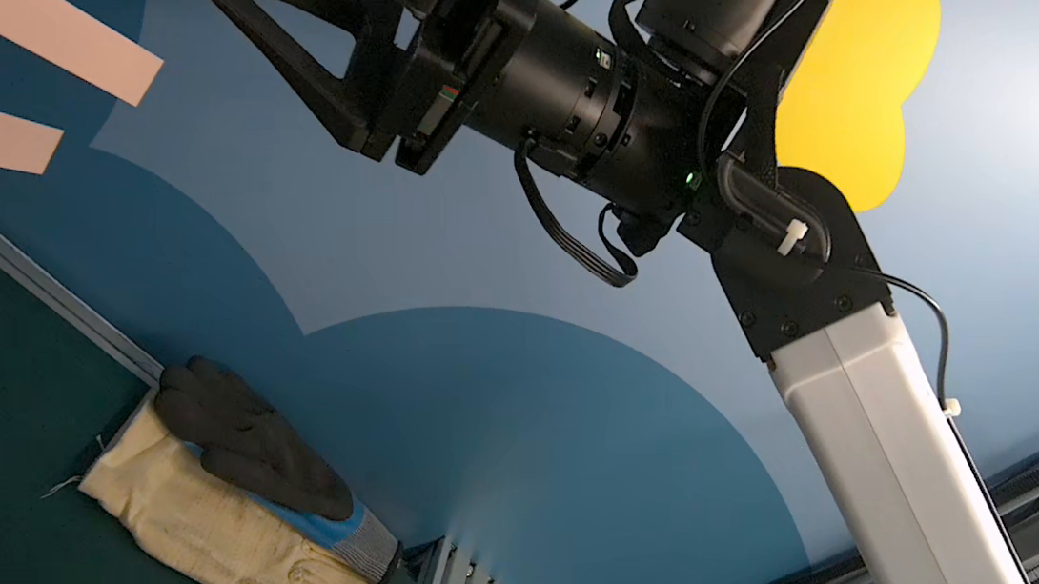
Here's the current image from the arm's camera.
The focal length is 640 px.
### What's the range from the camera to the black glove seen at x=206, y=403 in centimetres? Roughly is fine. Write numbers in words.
fifty-one centimetres

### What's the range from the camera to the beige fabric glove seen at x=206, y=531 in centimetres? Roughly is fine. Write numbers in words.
forty-eight centimetres

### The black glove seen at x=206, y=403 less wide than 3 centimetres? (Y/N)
N

